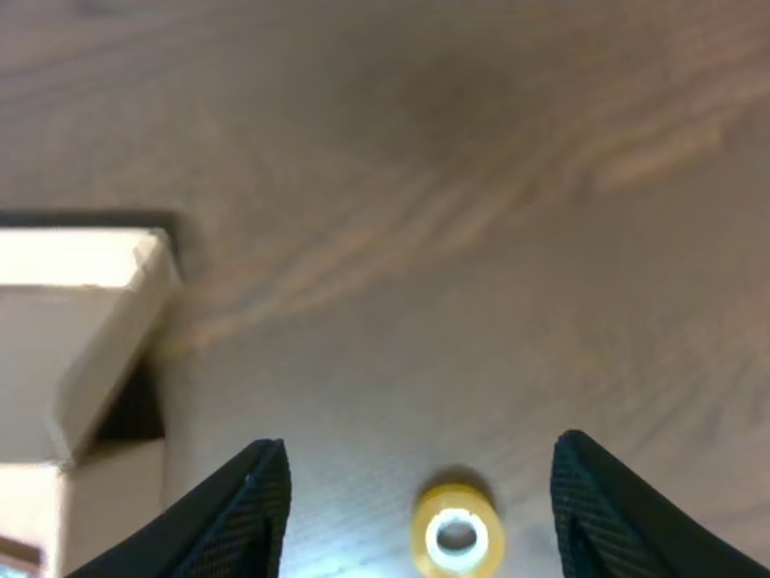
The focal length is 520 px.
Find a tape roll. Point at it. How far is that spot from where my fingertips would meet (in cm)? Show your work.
Where the fingertips would meet: at (416, 478), depth ≈ 9.5 cm
Tape roll: at (456, 508), depth ≈ 30.7 cm
Forward = object depth - fingertip depth = 30.7 - 9.5 = 21.2 cm
Right of the fingertips ≈ 2.3 cm
Down from the fingertips ≈ 9.6 cm
Total distance = sqrt(forward^2 + right^2 + down^2) = sqrt(21.2^2 + 2.3^2 + 9.6^2) = 23.4 cm
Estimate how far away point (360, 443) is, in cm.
32.7
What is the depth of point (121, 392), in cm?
33.0
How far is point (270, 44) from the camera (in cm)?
35.8
